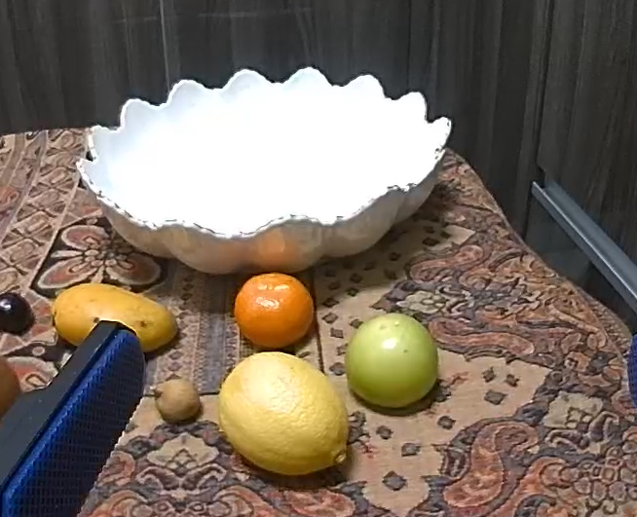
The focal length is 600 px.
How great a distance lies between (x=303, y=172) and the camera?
1.706 ft

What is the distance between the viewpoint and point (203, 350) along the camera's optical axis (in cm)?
34.8

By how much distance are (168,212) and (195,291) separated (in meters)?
0.094

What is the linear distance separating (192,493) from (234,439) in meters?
0.037

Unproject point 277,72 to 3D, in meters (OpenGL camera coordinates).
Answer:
(-0.069, 0.293, -0.924)

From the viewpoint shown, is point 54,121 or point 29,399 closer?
point 29,399

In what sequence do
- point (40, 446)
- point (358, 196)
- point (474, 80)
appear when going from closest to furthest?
point (40, 446)
point (358, 196)
point (474, 80)

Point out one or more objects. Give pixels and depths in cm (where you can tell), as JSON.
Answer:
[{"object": "lemon", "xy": [284, 414], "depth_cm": 25.1}, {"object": "mango", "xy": [114, 316]}, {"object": "small brown fruit", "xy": [177, 399], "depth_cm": 29.4}, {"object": "green apple", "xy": [392, 360], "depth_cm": 28.8}, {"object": "white scalloped bowl", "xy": [182, 231], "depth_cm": 34.0}, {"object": "dark plum", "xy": [9, 313], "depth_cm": 34.9}]

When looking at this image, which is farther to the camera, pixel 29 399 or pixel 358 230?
pixel 358 230

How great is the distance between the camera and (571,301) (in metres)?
0.363

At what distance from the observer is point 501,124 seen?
699 millimetres

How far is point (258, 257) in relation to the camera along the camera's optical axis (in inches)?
14.16

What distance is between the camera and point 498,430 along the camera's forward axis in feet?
0.932

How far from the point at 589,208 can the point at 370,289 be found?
269mm

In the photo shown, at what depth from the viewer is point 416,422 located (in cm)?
29.5

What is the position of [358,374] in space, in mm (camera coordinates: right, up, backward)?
(19, -58, -295)

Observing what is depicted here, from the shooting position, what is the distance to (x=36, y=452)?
0.253 ft

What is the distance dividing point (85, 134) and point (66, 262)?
23.9 centimetres
